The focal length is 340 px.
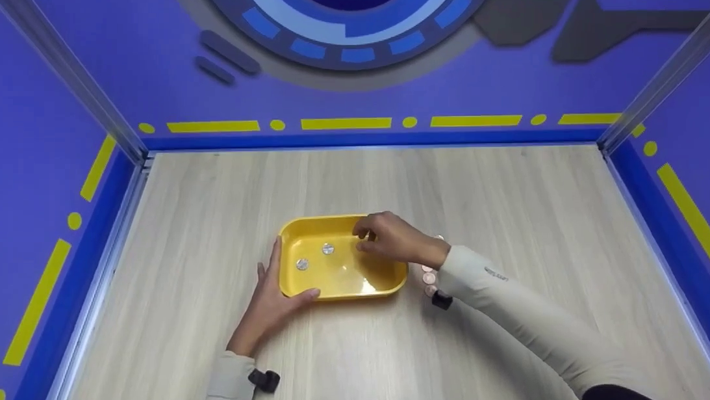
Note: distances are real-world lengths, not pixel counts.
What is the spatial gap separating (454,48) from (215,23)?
0.451 m

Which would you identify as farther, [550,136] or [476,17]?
[550,136]

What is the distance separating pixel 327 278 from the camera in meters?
0.677

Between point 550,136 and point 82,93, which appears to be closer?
point 82,93

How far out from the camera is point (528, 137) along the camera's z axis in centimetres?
88.7

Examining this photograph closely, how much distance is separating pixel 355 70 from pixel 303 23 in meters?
0.145

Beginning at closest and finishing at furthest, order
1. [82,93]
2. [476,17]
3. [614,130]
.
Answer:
[476,17], [82,93], [614,130]

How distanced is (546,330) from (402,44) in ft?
1.776

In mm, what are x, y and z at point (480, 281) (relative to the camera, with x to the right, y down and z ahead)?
(182, 118, 502)

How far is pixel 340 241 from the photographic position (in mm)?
723

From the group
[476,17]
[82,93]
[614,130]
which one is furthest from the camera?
[614,130]

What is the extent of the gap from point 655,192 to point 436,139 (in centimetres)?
50.1

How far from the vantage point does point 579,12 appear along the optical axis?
62.0cm

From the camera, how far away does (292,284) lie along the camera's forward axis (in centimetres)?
67.0

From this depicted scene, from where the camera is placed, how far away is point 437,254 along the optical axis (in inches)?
21.14

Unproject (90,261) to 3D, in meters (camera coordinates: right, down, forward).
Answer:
(-0.572, 0.133, 0.737)

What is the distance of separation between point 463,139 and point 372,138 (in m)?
0.233

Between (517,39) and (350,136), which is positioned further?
(350,136)

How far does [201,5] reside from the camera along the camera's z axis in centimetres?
58.5

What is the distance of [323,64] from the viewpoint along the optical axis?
2.271ft

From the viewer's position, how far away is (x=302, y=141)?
0.862 m

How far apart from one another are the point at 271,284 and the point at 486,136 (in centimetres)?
63.5

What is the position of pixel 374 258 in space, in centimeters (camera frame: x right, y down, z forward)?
(3.9, 11.9, 69.8)
